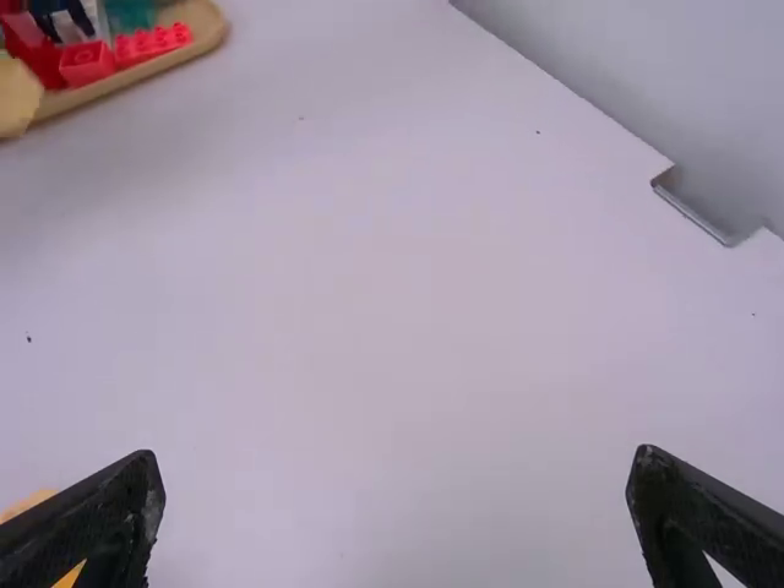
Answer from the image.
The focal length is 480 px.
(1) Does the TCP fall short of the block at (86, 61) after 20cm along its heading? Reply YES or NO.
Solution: YES.
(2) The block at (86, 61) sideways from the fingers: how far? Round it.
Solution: Left: 24cm.
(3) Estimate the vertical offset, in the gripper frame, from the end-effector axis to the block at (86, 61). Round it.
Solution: Up: 8cm.
